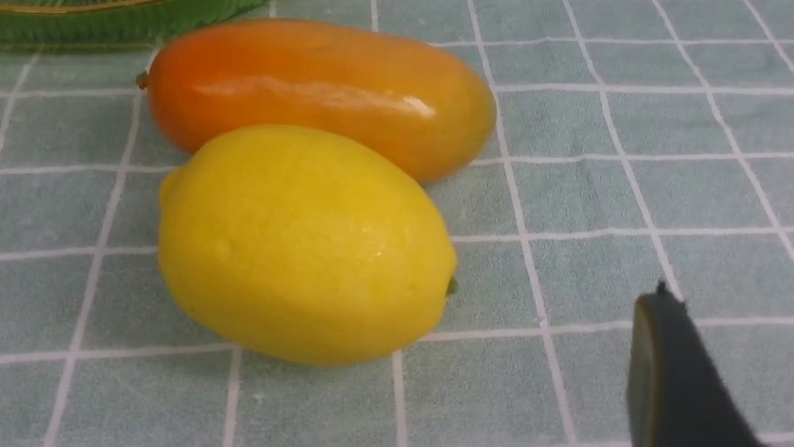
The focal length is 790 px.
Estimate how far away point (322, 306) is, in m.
0.202
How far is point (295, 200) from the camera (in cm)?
20.5
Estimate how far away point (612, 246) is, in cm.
28.3
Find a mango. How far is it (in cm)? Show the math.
Position in the image: (320, 93)
Edges: (148, 72), (495, 119)
Apparent span = sqrt((495 - 148)^2 + (119 - 72)^2) = 350 px
True span ≈ 11.8 cm
Distance = focal length * true span / apparent span = 790 * 11.8 / 350 = 26.6 cm
